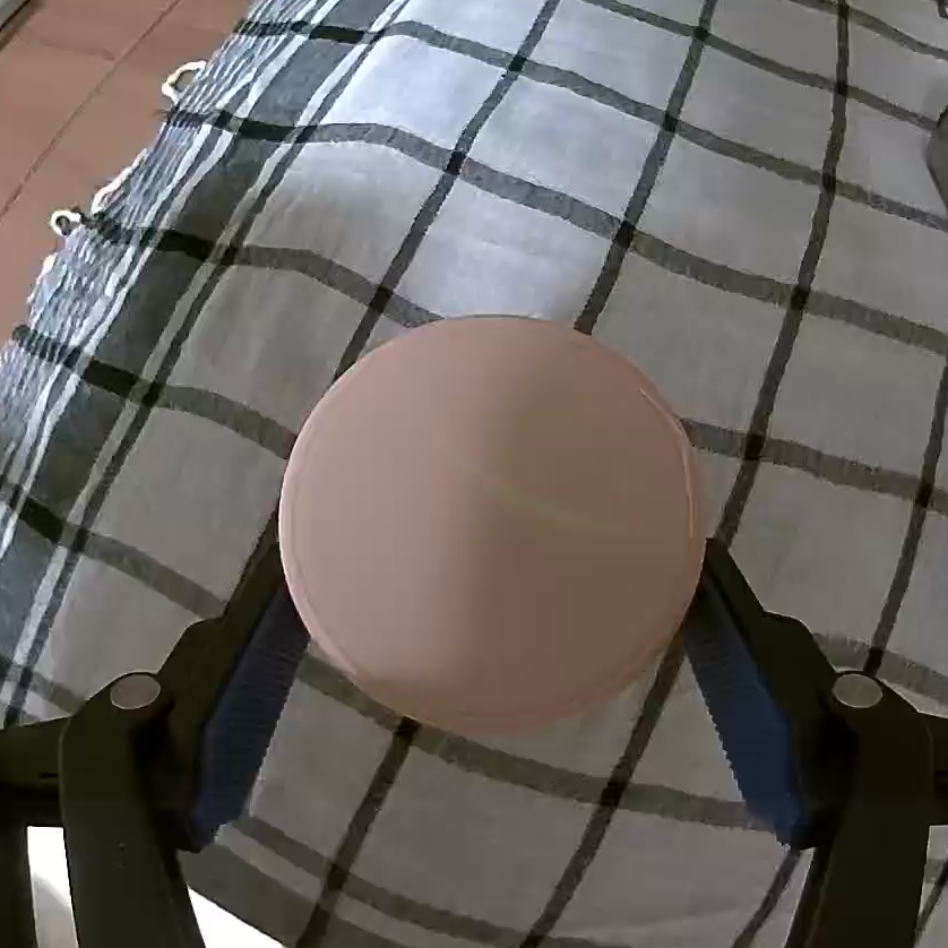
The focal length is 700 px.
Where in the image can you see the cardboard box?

Not found.

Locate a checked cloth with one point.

(596, 70)

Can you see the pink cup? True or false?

True.

